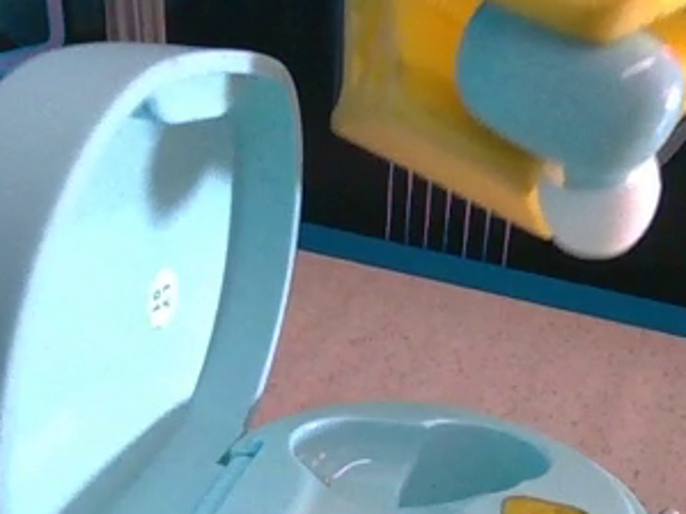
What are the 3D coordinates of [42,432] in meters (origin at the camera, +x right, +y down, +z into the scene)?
(-0.022, 0.013, 0.067)

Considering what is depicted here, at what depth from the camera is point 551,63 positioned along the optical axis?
7.6cm

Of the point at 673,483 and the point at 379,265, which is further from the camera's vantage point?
the point at 379,265

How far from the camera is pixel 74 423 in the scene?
0.237ft

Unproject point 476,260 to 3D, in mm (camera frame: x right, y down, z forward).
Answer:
(117, 3, 779)

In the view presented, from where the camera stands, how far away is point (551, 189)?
8.5cm

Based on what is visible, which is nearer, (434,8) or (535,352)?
(434,8)

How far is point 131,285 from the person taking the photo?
7.8 cm

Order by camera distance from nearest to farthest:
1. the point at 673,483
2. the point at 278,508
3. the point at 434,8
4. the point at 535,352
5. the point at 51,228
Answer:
the point at 51,228, the point at 278,508, the point at 434,8, the point at 673,483, the point at 535,352

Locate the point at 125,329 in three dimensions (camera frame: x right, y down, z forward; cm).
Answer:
(-1.9, 0.6, 7.8)

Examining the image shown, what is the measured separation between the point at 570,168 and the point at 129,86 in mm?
44

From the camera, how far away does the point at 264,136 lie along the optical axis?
88 mm

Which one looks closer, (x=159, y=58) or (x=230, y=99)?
(x=159, y=58)

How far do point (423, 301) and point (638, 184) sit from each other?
610 millimetres

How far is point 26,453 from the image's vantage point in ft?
0.21

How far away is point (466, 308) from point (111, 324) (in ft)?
2.03

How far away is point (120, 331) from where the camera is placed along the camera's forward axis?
7.7 centimetres

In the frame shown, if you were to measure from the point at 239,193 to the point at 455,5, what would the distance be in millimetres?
31

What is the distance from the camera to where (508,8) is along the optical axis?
0.08m

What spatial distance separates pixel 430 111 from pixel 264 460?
3.5 cm

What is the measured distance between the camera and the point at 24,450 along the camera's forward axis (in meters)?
0.07

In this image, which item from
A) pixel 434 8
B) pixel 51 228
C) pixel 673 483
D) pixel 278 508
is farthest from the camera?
pixel 673 483
